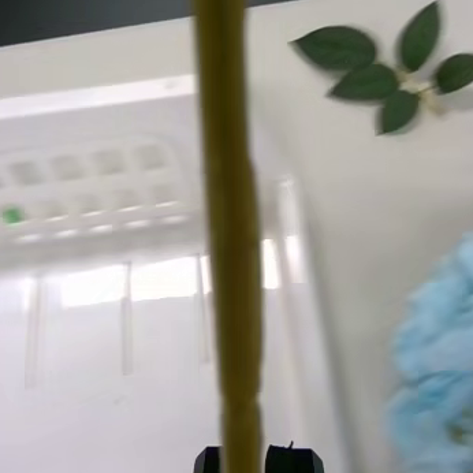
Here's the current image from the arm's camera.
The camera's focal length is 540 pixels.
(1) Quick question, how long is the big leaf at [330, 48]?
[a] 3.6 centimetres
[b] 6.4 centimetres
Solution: b
